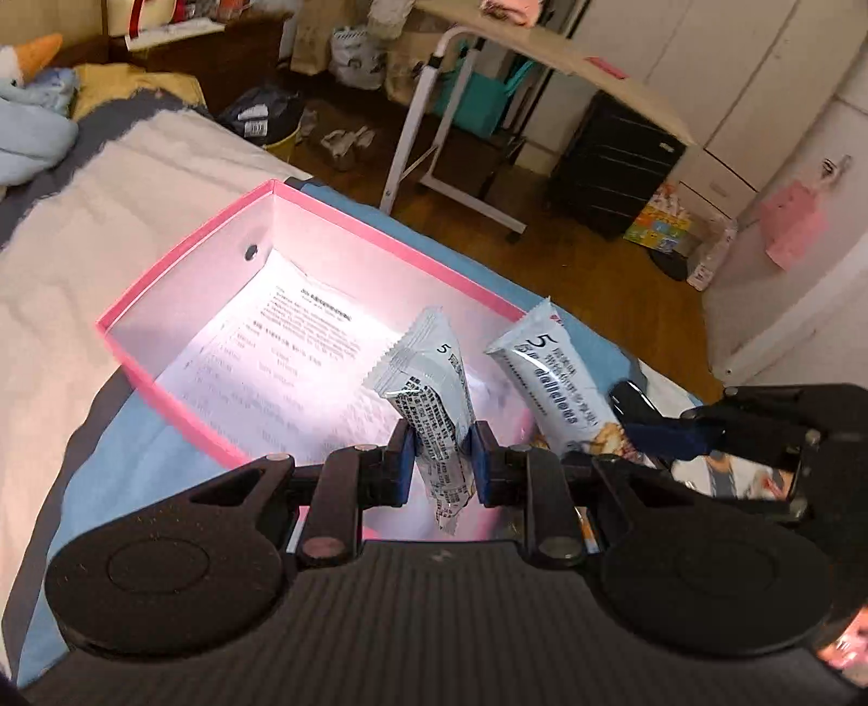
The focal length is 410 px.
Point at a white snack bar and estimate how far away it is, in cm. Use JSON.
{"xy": [537, 356], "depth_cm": 17.1}
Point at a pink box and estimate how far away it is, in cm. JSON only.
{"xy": [390, 278], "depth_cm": 35.3}
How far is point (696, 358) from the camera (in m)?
1.284
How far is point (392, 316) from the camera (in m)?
0.387
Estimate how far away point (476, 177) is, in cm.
139.5
